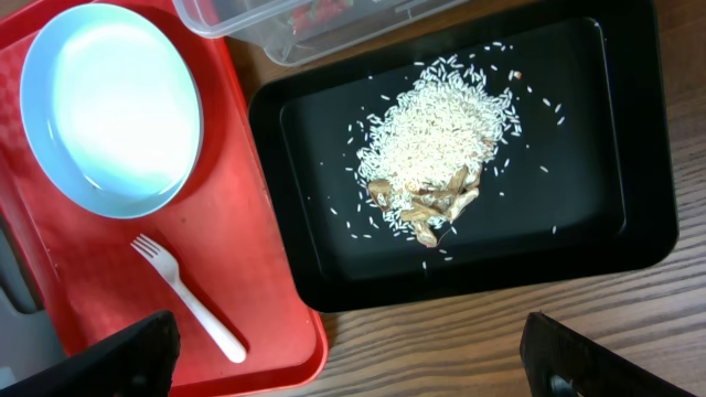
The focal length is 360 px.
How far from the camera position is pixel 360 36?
0.911 feet

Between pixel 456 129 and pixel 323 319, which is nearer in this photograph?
pixel 456 129

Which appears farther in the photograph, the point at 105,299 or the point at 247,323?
the point at 105,299

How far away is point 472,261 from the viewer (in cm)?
29.6

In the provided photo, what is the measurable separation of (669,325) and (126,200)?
1.578 feet

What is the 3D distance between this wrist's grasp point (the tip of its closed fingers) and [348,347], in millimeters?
263

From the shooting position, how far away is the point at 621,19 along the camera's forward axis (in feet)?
0.763

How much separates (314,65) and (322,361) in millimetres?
261

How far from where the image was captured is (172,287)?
1.159 ft

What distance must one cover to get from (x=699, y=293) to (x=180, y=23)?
46.8cm

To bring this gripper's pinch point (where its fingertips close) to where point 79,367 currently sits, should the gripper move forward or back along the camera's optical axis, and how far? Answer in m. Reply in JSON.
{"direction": "back", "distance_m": 0.032}

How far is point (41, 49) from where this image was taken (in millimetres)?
319

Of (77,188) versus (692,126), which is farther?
(77,188)

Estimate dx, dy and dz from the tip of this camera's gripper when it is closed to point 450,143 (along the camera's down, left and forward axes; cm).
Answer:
(-7.7, -7.9, 18.3)

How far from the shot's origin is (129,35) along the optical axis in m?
0.311

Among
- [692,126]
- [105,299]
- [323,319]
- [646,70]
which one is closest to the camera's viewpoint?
[646,70]

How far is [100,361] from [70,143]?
1.223 ft

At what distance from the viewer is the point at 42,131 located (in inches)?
13.45

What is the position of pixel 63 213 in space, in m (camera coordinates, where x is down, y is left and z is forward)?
(0.016, 0.299, 0.370)

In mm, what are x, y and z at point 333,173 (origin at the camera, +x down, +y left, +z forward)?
(-20, 13, 305)

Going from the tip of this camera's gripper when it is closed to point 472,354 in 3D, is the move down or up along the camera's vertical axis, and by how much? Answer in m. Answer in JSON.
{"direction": "down", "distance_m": 0.103}

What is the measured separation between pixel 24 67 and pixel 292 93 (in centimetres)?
25.3

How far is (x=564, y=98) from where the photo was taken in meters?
0.261

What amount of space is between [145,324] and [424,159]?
0.776ft

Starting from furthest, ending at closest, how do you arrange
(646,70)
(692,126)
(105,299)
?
(105,299) > (692,126) > (646,70)

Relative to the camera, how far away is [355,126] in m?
0.294

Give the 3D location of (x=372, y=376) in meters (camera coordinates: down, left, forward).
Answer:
(0.169, -0.021, 0.336)
